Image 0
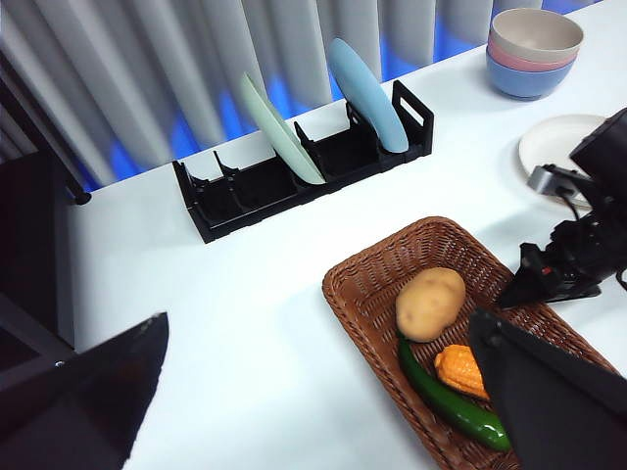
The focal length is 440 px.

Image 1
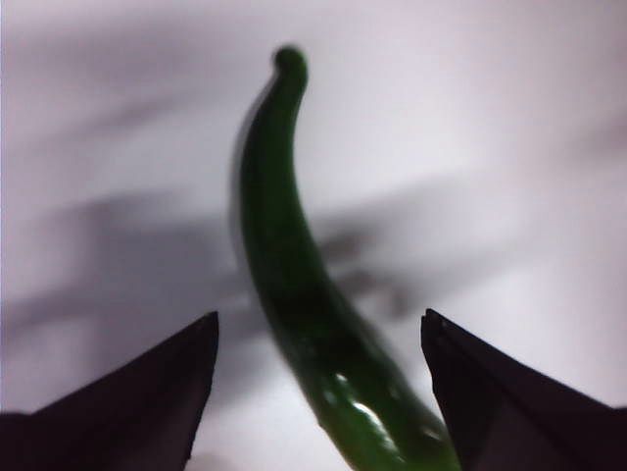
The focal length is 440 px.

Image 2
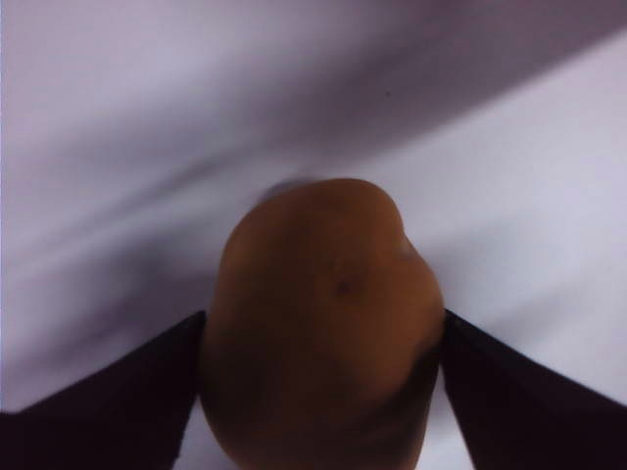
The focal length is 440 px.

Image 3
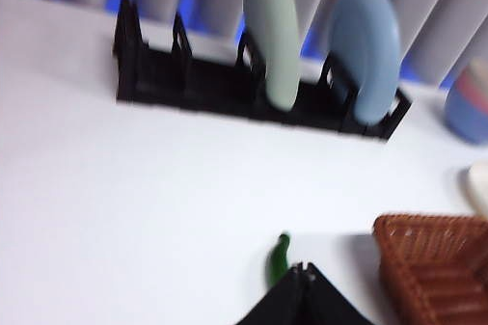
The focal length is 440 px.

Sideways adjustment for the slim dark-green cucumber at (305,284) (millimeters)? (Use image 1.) 5 millimeters to the left, more or less.
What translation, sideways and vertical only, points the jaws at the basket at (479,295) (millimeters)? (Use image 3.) Go 197 millimeters to the right and 211 millimeters down.
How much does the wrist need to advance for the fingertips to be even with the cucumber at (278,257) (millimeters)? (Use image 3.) About 257 millimeters.
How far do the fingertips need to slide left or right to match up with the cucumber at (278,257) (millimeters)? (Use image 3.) 24 millimeters to the left, roughly.
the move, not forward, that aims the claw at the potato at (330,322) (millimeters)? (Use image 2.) Roughly 2 millimeters to the right and 22 millimeters up.
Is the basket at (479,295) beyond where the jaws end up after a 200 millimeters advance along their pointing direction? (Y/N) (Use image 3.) Y
